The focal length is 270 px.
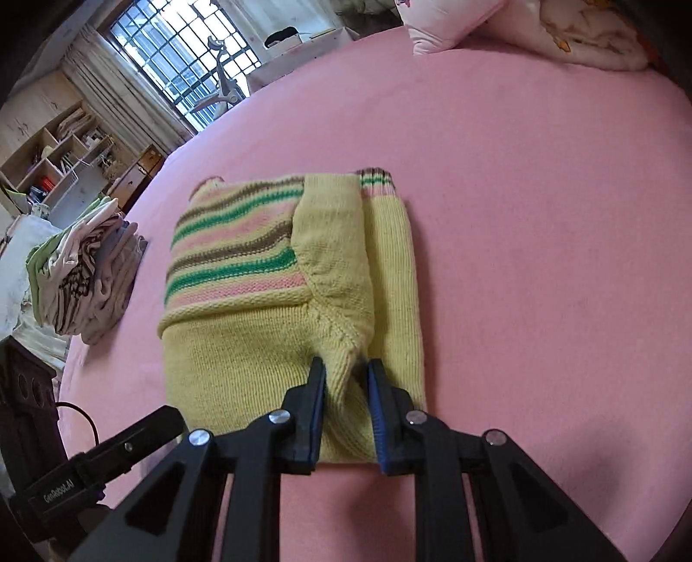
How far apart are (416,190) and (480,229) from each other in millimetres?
64

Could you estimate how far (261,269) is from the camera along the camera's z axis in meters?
0.124

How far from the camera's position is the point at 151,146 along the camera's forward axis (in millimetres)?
1586

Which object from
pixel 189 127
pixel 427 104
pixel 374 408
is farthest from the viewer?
pixel 189 127

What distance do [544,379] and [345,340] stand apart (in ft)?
0.318

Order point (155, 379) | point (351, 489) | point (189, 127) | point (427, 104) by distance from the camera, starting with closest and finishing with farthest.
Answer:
point (351, 489) → point (155, 379) → point (427, 104) → point (189, 127)

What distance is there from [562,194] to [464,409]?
6.52 inches

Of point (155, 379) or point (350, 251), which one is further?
point (155, 379)

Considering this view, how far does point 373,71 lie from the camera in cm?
42.5

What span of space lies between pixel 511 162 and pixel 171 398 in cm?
29.9

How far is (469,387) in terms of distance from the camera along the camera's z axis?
11.0cm

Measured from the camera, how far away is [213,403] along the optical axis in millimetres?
112

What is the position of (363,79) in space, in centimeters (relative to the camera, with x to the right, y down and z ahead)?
(3.4, -44.8, 40.7)

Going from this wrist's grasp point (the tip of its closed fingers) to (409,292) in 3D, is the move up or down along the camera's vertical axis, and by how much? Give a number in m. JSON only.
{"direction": "up", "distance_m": 0.039}

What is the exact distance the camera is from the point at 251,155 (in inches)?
15.39

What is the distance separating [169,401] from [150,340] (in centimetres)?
18.9

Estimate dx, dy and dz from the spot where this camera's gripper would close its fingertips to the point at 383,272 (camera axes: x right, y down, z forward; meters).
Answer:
(0.017, -0.049, 0.004)

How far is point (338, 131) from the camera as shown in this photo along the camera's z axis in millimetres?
301

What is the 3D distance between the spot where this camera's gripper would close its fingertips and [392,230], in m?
0.078

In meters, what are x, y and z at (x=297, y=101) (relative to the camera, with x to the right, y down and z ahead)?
(-0.115, -0.452, 0.481)

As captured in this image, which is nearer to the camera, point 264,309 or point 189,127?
point 264,309

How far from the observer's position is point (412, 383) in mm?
112

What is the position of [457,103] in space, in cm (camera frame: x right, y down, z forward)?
(13.5, -23.7, 23.9)

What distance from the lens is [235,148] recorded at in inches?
18.71

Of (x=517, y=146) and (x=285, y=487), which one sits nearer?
(x=285, y=487)

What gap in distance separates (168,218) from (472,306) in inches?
23.03

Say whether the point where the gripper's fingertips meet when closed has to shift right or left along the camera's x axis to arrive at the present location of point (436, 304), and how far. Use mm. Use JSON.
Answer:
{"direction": "right", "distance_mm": 48}
